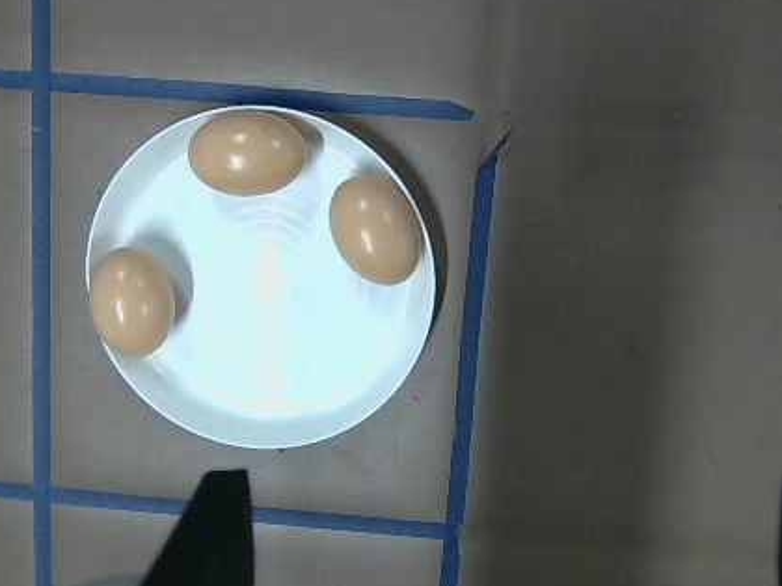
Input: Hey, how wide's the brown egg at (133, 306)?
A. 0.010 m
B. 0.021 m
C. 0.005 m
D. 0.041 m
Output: D.
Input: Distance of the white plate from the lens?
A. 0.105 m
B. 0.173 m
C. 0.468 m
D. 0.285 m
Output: C.
